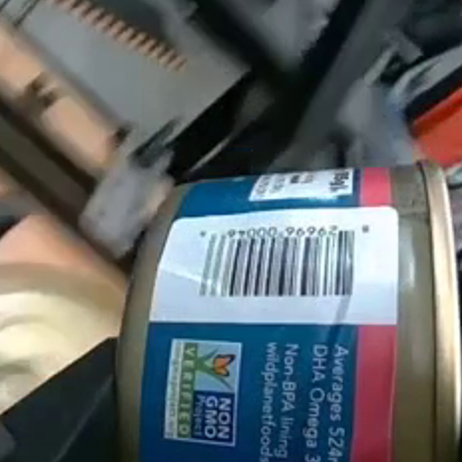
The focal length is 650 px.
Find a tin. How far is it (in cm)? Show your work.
Location: (289, 345)
Opposite edges: (118, 389), (459, 389)
Span in the image = 459 - 118 = 341 px
Actual span: about 4.4 cm
Depth = focal length * actual span / span in the image = 650 * 4.4 / 341 = 8.4 cm
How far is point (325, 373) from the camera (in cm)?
7.9
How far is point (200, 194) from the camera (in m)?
0.103
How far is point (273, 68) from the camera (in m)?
0.815
